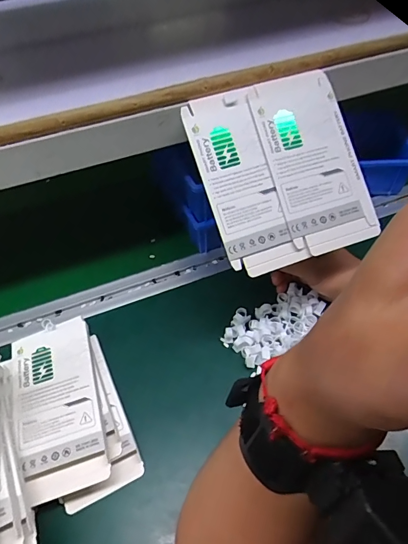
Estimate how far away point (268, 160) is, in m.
0.35
